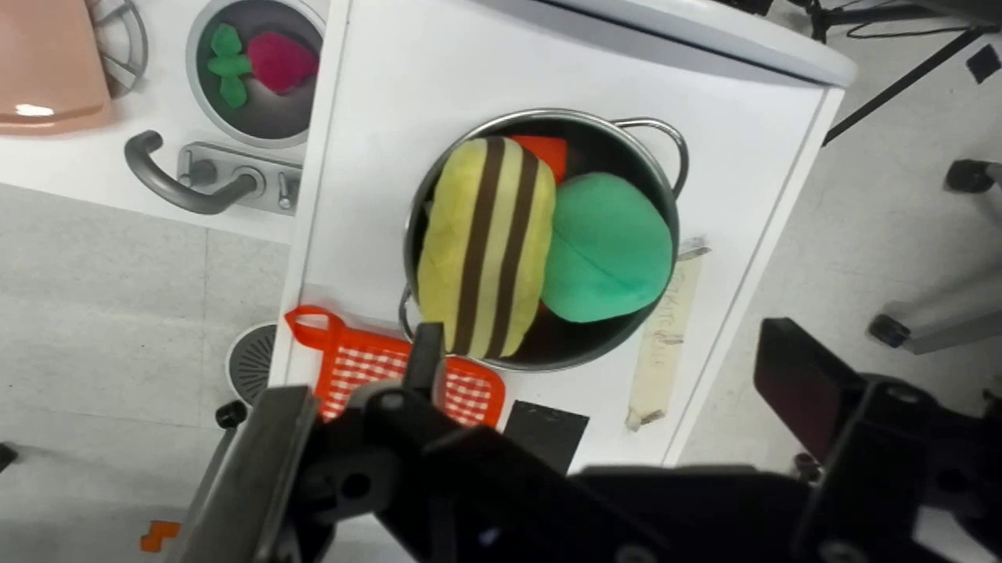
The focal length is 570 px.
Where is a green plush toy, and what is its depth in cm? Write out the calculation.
Position in the image: (610, 246)
Edge pixels: (601, 321), (623, 179)
Apparent size = √((623 - 601)² + (321 - 179)²) = 144 px
Real size ≈ 6.2 cm
Distance from the camera = focal length × real size / apparent size = 570 × 6.2 / 144 = 24.5 cm
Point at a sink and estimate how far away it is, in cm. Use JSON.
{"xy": [193, 79], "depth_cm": 61.7}
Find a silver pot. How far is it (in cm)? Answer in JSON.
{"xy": [564, 341], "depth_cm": 27.5}
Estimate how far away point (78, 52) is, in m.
0.582
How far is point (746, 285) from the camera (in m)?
0.320
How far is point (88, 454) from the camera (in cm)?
130.0
